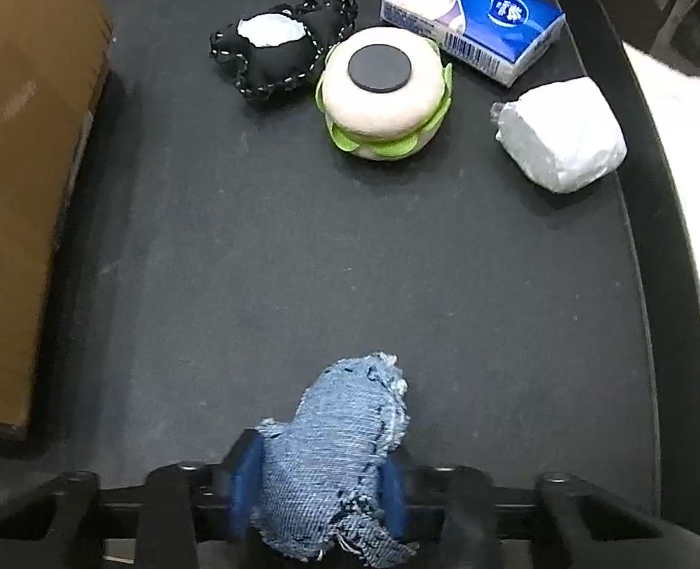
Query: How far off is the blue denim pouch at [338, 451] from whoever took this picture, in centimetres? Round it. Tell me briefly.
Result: Roughly 12 cm.
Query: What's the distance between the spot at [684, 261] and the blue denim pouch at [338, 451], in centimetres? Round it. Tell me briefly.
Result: Estimated: 13 cm.
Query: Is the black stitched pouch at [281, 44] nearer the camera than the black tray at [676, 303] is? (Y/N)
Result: N
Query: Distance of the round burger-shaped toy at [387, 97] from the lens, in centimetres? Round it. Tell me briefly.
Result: Somewhere near 18 cm.
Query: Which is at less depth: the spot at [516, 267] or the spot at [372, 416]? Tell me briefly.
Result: Going with the spot at [372, 416].
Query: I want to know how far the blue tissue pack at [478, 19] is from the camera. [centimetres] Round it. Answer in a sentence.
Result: It's about 20 cm away.
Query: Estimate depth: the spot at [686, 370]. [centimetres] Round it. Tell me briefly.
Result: Roughly 15 cm from the viewpoint.
